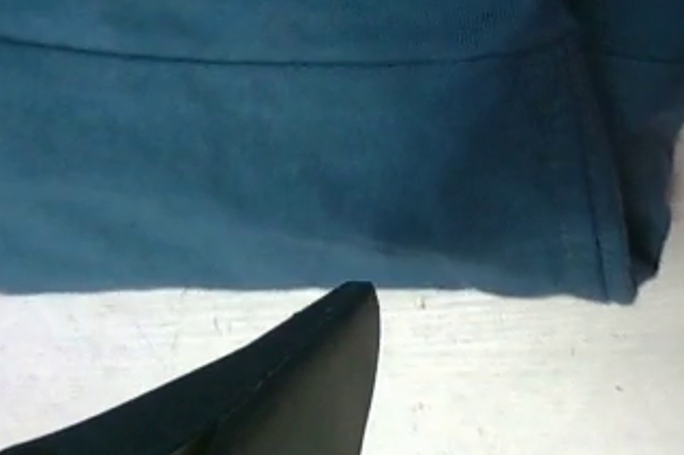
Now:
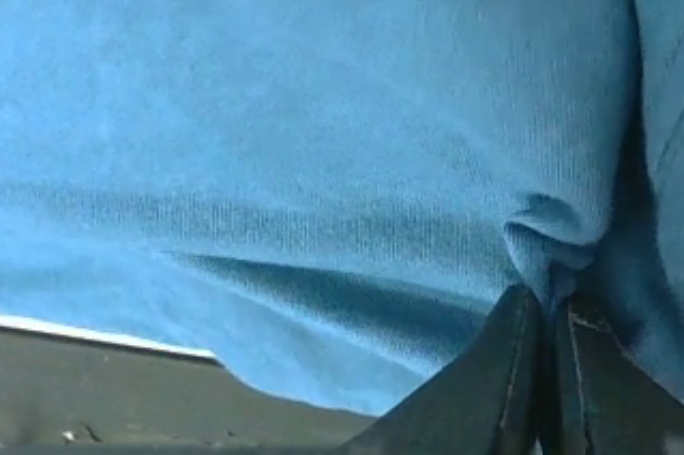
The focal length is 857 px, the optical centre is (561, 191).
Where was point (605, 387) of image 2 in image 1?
on the gripper
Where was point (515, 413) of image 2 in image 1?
on the gripper
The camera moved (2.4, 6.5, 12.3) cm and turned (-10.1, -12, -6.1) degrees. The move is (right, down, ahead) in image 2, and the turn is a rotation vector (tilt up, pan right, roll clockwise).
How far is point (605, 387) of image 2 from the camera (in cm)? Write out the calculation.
Same point in image 1: it moves with the camera, so can't triangulate
Depth: about 9.8 cm
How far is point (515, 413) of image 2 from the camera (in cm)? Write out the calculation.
Same point in image 1: it moves with the camera, so can't triangulate
Depth: about 9.3 cm
